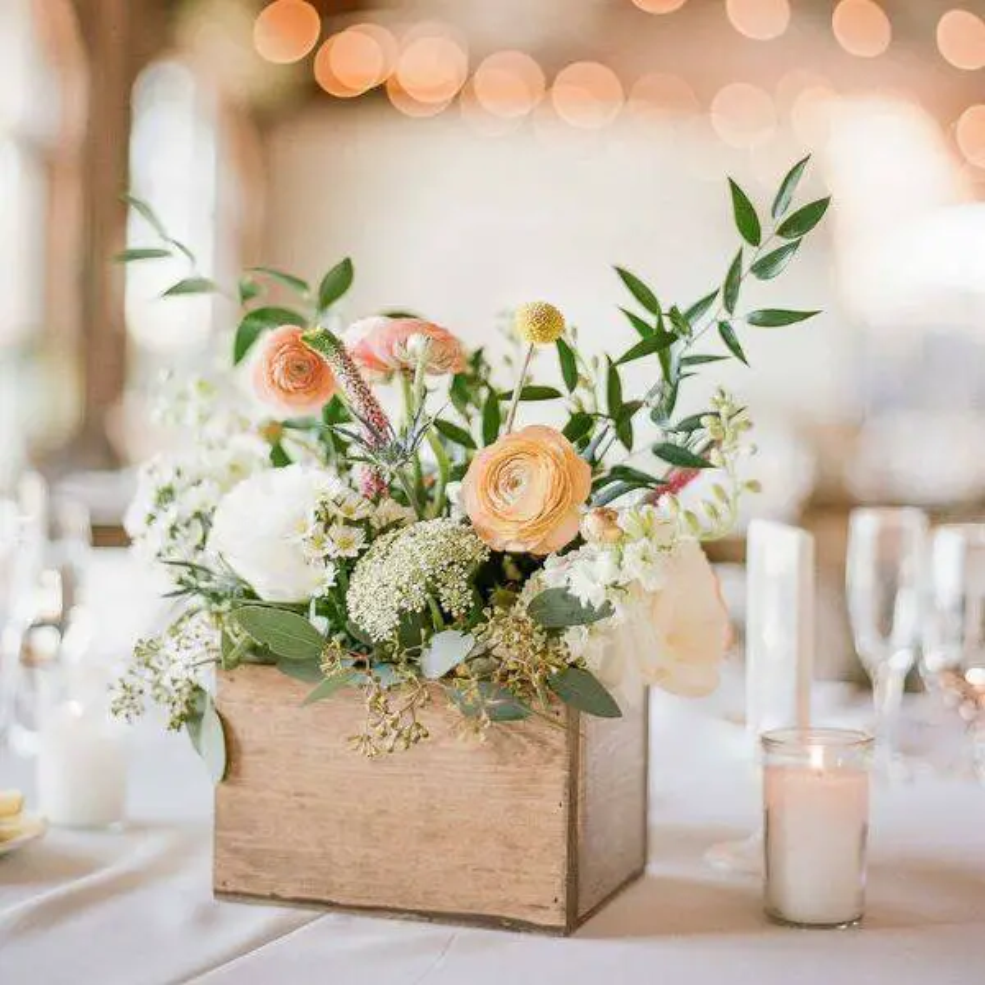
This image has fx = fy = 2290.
Range to the white rose at pixel [271, 532] in mm? A rough figure will do. Leave out the unit.
1048
Distance of the glass votive holder at pixel [815, 826] relative to the white rose at pixel [271, 532] in mm? A rough figure will do. Leave out the unit.
290
What is the Euclidean distance between the wooden box at pixel [427, 811] and the floral arrangement at pixel [450, 504] in mm? A rough figure will do. Leave out the unit.
147
